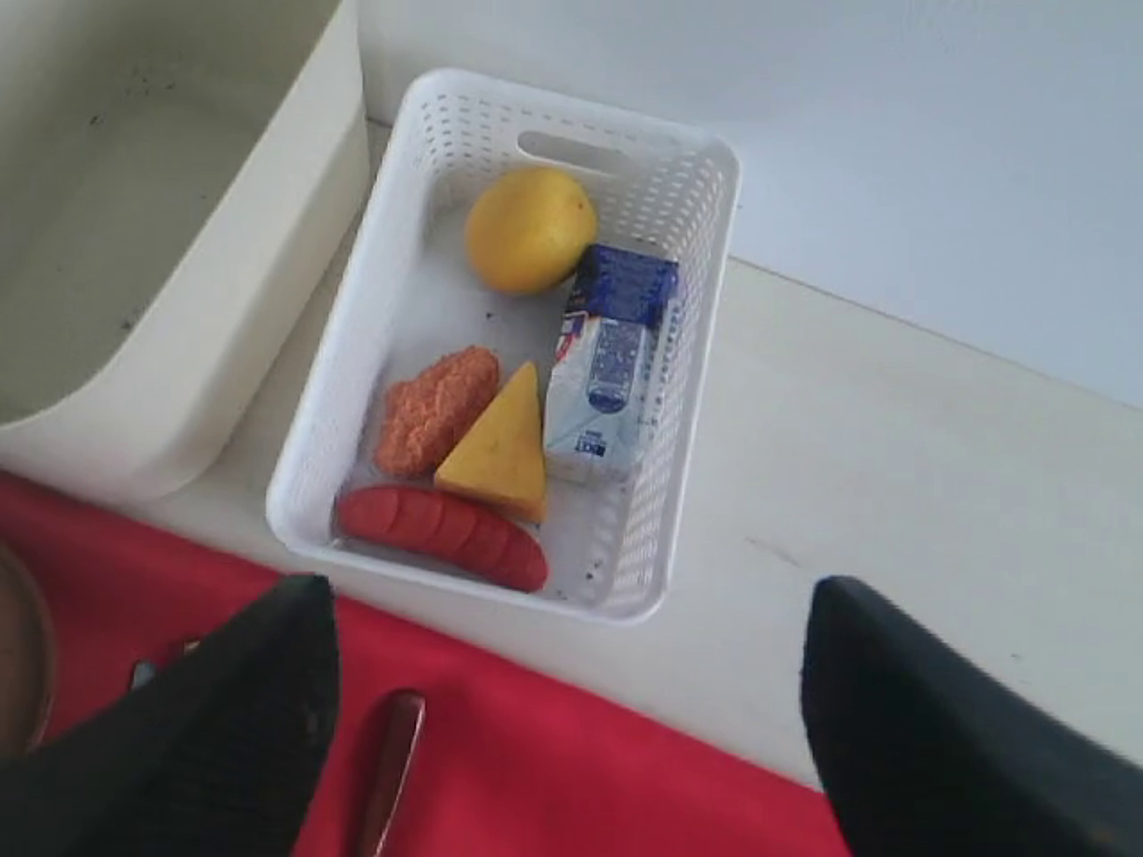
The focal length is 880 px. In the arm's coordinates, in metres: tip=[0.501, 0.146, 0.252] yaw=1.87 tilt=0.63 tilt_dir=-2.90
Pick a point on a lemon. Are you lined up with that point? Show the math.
Lemon: at (529, 227)
Going straight down, the gripper lands at: (526, 639)
Error right in the picture: about -0.005 m
Error up in the picture: about 0.177 m
Picture right, in the arm's axes = (cos(yaw), sin(yaw)) = (cos(1.87), sin(1.87)) = (-0.295, 0.956)
Picture up, in the arm's axes = (-sin(yaw), cos(yaw)) = (-0.956, -0.295)
Move = error right * picture right + error up * picture up = -0.005 * (-0.295, 0.956) + 0.177 * (-0.956, -0.295) = (-0.168, -0.057) m
Target = tip + move = (0.501, 0.146) + (-0.168, -0.057) = (0.333, 0.089) m
Length of the move = sqrt((-0.168)^2 + (-0.057)^2) = 0.177 m
Lined up (within 0.02 m)? 0.177 >= 0.02, so no
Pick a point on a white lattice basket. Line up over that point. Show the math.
White lattice basket: at (661, 179)
Going straight down, the gripper lands at: (526, 639)
Error right in the picture: about 0.055 m
Error up in the picture: about 0.205 m
Picture right, in the arm's axes = (cos(yaw), sin(yaw)) = (cos(1.87), sin(1.87)) = (-0.295, 0.956)
Picture up, in the arm's axes = (-sin(yaw), cos(yaw)) = (-0.956, -0.295)
Move = error right * picture right + error up * picture up = 0.055 * (-0.295, 0.956) + 0.205 * (-0.956, -0.295) = (-0.212, -0.008) m
Target = tip + move = (0.501, 0.146) + (-0.212, -0.008) = (0.289, 0.138) m
Length of the move = sqrt((-0.212)^2 + (-0.008)^2) = 0.212 m
Lined up before moving (within 0.02 m)? 0.212 >= 0.02, so no
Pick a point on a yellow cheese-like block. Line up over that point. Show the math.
Yellow cheese-like block: at (493, 465)
Going straight down, the gripper lands at: (526, 639)
Error right in the picture: about -0.017 m
Error up in the picture: about 0.071 m
Picture right, in the arm's axes = (cos(yaw), sin(yaw)) = (cos(1.87), sin(1.87)) = (-0.295, 0.956)
Picture up, in the arm's axes = (-sin(yaw), cos(yaw)) = (-0.956, -0.295)
Move = error right * picture right + error up * picture up = -0.017 * (-0.295, 0.956) + 0.071 * (-0.956, -0.295) = (-0.063, -0.037) m
Target = tip + move = (0.501, 0.146) + (-0.063, -0.037) = (0.438, 0.109) m
Length of the move = sqrt((-0.063)^2 + (-0.037)^2) = 0.073 m
Lined up before moving (within 0.02 m)? 0.073 >= 0.02, so no
